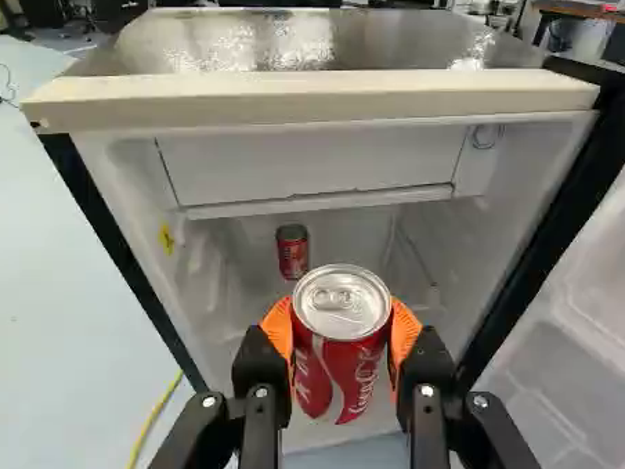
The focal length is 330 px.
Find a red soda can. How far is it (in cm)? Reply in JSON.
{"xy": [339, 302], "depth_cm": 18.3}
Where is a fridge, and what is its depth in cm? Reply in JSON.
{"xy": [575, 227], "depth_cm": 33.9}
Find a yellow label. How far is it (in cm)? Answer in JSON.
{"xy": [168, 241], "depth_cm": 35.7}
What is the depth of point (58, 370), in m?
0.886
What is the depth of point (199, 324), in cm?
43.3
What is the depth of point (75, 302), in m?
1.053
